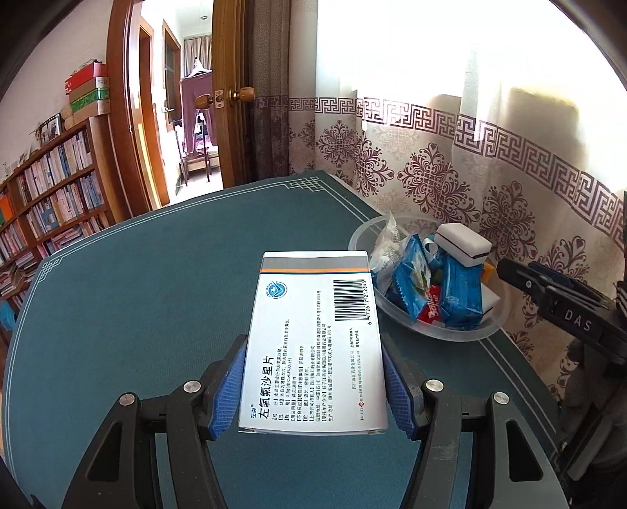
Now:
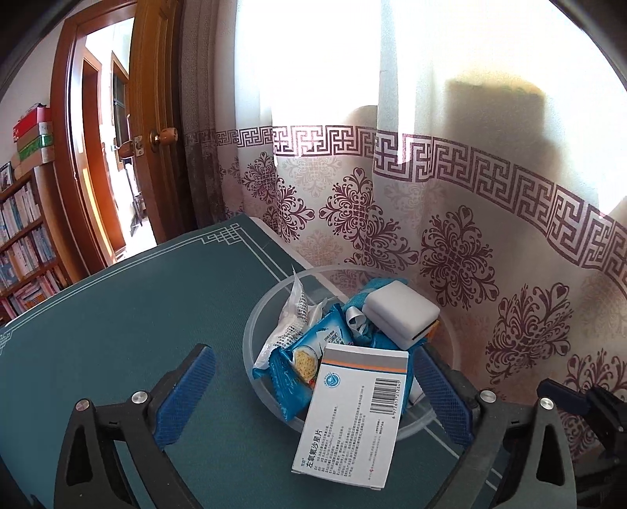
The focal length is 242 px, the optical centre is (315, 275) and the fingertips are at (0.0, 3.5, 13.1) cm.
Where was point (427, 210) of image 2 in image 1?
[488, 181]
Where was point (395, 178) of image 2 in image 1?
[471, 151]
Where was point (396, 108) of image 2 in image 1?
[476, 100]
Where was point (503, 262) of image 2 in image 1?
[542, 229]
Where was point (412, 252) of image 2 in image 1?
[476, 211]
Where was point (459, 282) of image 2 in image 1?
[507, 243]
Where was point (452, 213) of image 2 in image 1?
[506, 187]
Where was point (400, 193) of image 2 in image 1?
[473, 162]
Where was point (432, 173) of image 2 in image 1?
[495, 153]
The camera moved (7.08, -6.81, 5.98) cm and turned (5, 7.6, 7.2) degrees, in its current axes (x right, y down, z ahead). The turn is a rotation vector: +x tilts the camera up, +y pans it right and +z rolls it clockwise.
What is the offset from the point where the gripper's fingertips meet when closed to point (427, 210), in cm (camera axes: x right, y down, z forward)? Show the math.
Match in image 1: (488, 181)
Lens distortion: too large to triangulate
Depth ≈ 25.9 cm
Right of the camera ≈ 13.4 cm
Down from the camera ≈ -7.7 cm
Offset = (right, down, depth) − fingertips = (13.4, -7.7, 25.9) − (0.0, 3.5, 13.1) = (13.4, -11.2, 12.8) cm
Between the fingers? no
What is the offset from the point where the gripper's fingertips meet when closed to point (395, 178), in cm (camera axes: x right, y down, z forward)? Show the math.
Match in image 1: (471, 151)
Lens distortion: too large to triangulate
Depth ≈ 21.9 cm
Right of the camera ≈ 8.0 cm
Down from the camera ≈ -9.8 cm
Offset = (right, down, depth) − fingertips = (8.0, -9.8, 21.9) − (0.0, 3.5, 13.1) = (8.0, -13.3, 8.8) cm
Between the fingers? no
